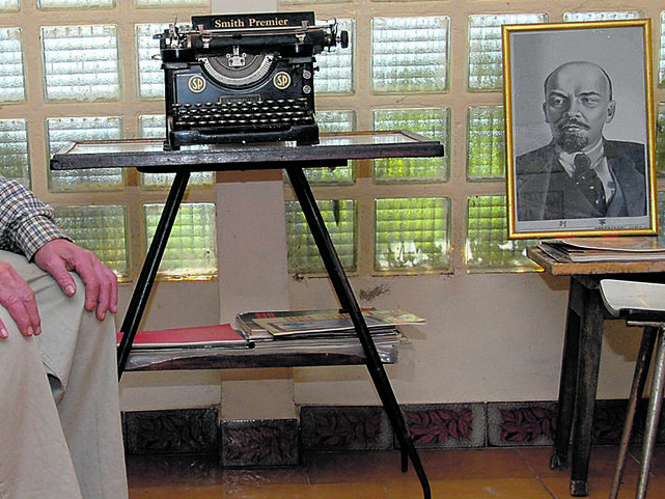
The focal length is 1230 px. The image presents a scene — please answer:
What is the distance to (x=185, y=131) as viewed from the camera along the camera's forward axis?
9.66 feet

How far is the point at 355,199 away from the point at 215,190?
39 cm

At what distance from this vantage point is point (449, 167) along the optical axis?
3.47 meters

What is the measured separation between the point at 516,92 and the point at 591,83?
0.20 m

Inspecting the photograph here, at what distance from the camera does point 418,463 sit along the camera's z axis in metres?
3.03

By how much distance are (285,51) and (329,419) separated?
43.5 inches

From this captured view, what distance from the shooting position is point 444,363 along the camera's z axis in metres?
3.53

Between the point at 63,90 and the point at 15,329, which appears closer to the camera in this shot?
the point at 15,329

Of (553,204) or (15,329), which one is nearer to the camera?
(15,329)

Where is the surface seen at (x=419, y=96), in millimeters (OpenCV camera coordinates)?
(235, -420, 3424)

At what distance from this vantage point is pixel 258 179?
333 cm

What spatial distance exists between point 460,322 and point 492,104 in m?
0.61

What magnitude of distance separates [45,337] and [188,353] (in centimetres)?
60

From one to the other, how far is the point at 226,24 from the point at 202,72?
134mm

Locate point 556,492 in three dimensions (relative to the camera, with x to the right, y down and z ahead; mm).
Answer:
(558, 610, 3223)

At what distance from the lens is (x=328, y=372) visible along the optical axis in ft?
11.5

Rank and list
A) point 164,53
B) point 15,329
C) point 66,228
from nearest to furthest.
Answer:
point 15,329 < point 164,53 < point 66,228

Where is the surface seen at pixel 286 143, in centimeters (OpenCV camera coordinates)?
(-11, -25, 286)

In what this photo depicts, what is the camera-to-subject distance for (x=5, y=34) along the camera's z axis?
10.7 ft

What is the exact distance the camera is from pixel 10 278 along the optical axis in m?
2.21

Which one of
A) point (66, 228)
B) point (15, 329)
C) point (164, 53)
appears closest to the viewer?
point (15, 329)

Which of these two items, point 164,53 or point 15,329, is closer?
point 15,329

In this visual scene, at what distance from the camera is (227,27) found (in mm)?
2897
